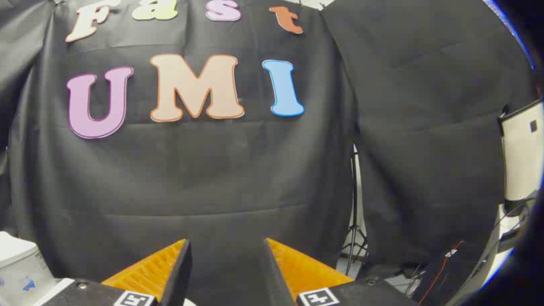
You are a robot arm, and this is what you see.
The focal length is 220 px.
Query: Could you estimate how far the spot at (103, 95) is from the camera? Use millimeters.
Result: About 622 mm from the camera.
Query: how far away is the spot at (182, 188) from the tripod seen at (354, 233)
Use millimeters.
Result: Best guess: 1061 mm.
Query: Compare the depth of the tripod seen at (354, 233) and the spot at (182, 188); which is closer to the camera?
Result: The spot at (182, 188) is the nearer one.
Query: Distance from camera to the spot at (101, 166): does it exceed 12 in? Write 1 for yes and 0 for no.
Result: 1
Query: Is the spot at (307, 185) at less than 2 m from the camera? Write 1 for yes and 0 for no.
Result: 1
